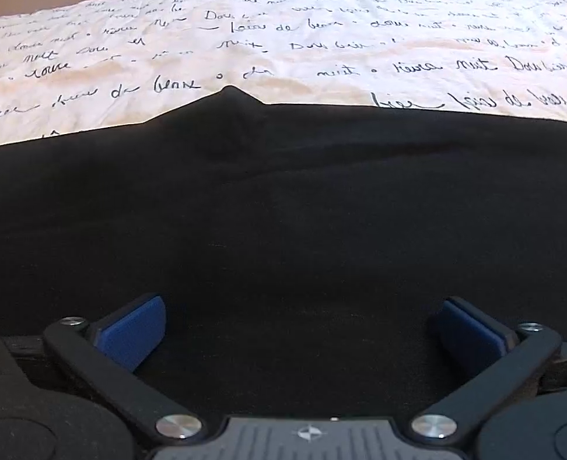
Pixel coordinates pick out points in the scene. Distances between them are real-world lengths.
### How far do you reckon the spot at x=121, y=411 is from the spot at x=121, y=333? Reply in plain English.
About 4.6 centimetres.

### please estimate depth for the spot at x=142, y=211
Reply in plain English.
Looks like 18.6 centimetres.

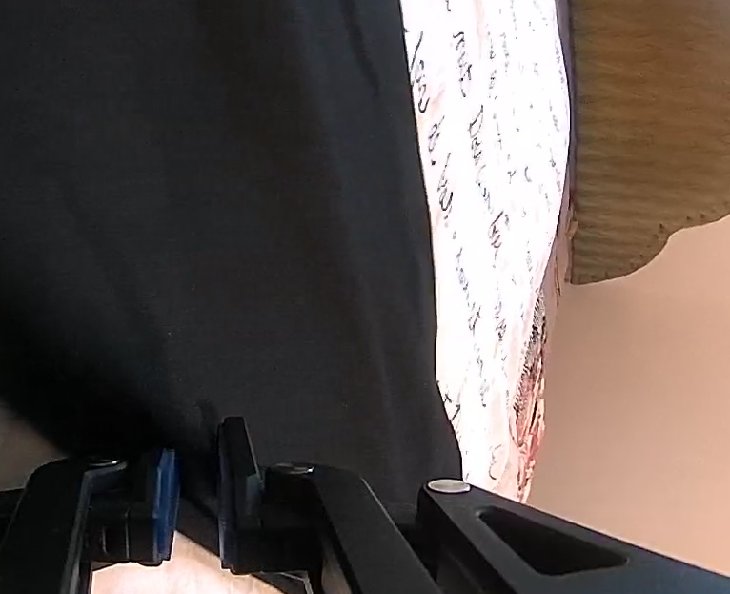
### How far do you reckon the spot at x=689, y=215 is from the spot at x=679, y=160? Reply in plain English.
About 24.4 centimetres.

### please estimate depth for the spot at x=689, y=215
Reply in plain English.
Looks like 205.2 centimetres.

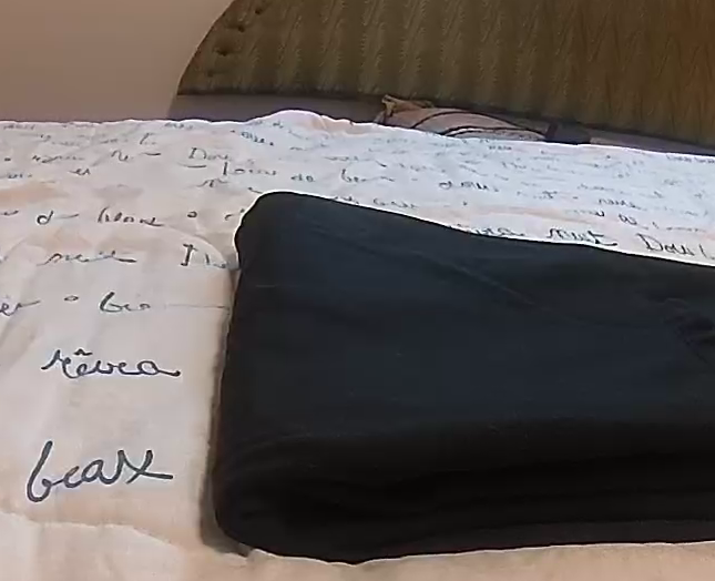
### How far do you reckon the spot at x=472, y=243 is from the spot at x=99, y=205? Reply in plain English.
About 21.7 centimetres.

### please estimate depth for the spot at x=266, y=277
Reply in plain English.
Looks like 27.9 centimetres.

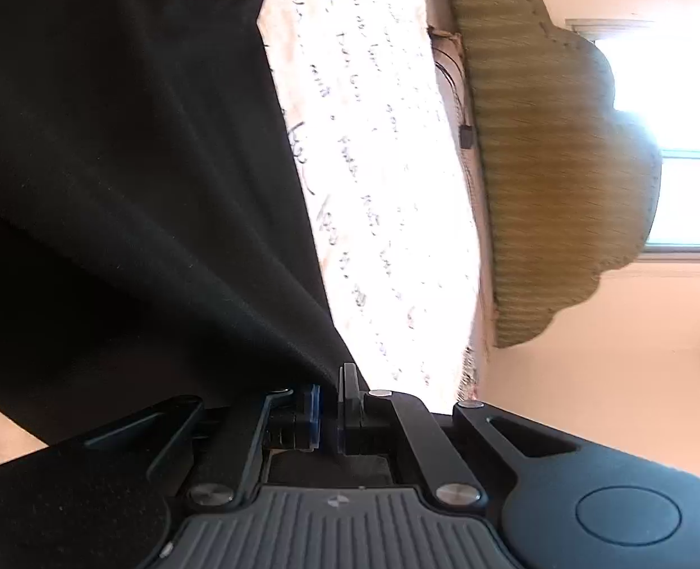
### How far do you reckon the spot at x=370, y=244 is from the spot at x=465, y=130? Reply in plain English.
About 94.8 centimetres.

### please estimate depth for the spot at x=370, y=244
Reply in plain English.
Looks like 36.6 centimetres.

